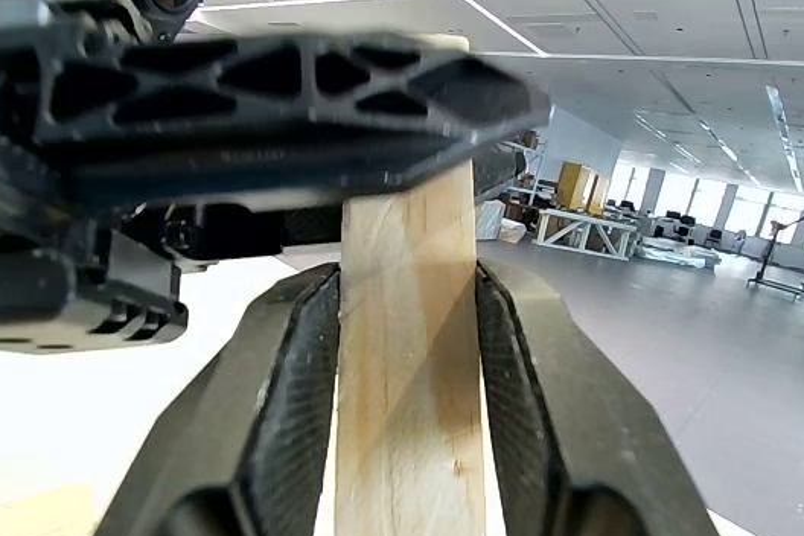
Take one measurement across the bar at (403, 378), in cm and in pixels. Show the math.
Physical size ~ 2.8 cm
Edge pixels: (341, 378), (477, 378)
Apparent size = 477 - 341 = 136 px
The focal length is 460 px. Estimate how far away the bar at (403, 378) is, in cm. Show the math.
Distance = focal length * physical size / apparent size = 460 * 2.8 / 136 = 9.5 cm
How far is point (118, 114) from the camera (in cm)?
7.4
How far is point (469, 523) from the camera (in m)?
0.092
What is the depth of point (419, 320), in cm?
9.7
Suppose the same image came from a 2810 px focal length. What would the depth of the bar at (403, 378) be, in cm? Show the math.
Distance = focal length * physical size / apparent size = 2810 * 2.8 / 136 = 57.9 cm
